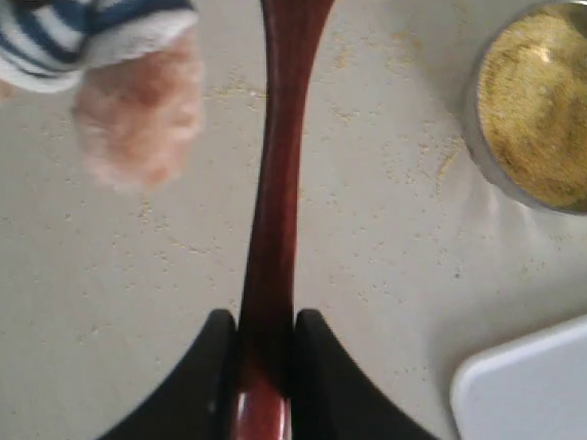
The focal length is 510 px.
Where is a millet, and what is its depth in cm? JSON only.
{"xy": [547, 100], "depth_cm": 34.9}
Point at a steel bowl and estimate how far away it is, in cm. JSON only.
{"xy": [476, 141], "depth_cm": 33.2}
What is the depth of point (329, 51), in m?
0.386
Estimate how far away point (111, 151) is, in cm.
18.4
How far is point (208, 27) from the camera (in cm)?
38.2
